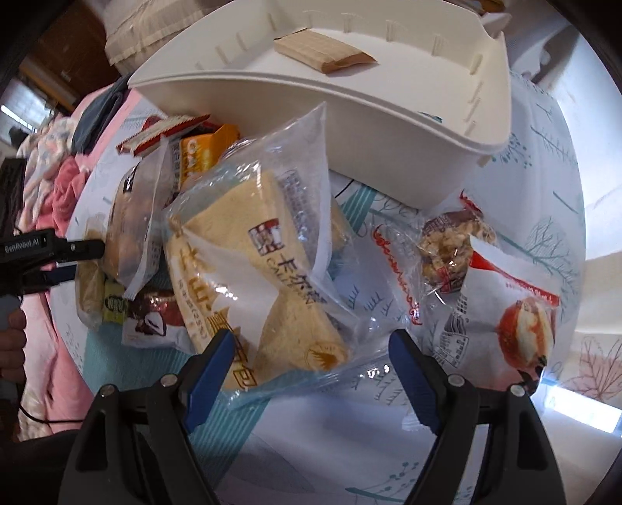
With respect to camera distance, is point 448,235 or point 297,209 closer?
point 297,209

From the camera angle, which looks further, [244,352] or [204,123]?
[204,123]

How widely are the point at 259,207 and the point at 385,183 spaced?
0.086 metres

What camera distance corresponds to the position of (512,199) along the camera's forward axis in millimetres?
143

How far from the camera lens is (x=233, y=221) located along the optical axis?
4.24 inches

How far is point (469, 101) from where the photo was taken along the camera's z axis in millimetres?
158

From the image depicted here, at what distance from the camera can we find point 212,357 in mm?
84

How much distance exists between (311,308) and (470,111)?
23.0cm

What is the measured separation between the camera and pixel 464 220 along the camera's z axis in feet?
0.394

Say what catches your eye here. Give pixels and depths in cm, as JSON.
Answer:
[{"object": "white bin", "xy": [389, 128], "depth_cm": 8.8}, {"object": "nut bar", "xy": [447, 253], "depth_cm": 12.1}, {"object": "red-and-white pouch", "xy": [513, 322], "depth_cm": 7.6}, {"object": "dark chocolate pack", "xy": [155, 322], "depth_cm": 15.2}]

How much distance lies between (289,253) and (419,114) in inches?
3.11

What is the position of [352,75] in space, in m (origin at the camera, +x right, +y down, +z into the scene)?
(0.042, -0.199, 0.184)

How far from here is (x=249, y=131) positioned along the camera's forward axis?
16.2 cm

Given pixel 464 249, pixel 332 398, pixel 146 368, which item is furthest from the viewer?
pixel 146 368

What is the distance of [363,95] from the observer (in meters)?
0.077

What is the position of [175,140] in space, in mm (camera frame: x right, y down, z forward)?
(-104, -96, 139)

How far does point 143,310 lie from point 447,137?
0.729 feet

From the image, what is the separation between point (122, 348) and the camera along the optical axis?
17.8cm
